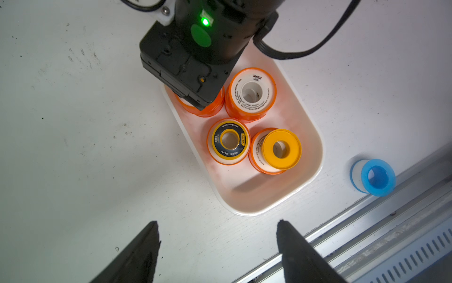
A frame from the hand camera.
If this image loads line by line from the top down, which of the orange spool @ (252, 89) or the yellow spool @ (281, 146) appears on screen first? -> The orange spool.
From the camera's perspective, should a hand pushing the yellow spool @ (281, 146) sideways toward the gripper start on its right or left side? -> Right.
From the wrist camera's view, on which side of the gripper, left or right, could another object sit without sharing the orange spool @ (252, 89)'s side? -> Left.
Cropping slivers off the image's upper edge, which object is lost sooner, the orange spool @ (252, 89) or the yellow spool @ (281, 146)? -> The orange spool.
